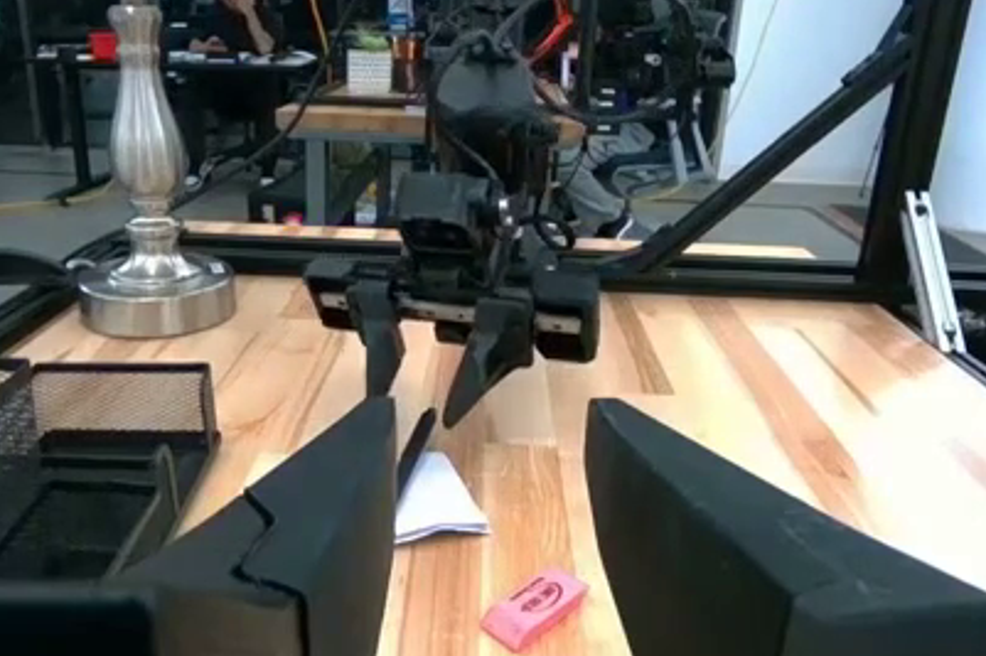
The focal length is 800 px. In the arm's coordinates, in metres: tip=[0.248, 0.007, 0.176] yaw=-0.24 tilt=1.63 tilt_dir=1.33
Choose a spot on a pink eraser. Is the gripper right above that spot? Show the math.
Pink eraser: at (522, 617)
Spot straight below the gripper: below the image
Error right in the image ≈ 0.036 m
Error up in the image ≈ 0.184 m
Image right, in the arm's axes = (cos(yaw), sin(yaw)) = (cos(-0.24), sin(-0.24)) = (0.971, -0.238)
Image up, in the arm's axes = (-sin(yaw), cos(yaw)) = (0.238, 0.971)
Move = error right × image right + error up × image up = 0.036 × (0.971, -0.238) + 0.184 × (0.238, 0.971) = (0.079, 0.170) m
New position = tip + move = (0.248, 0.007) + (0.079, 0.170) = (0.327, 0.177) m
Length of the move = √(0.079² + 0.170²) = 0.187 m
Lined up (within 0.02 m)? 0.187 ≥ 0.02, so no
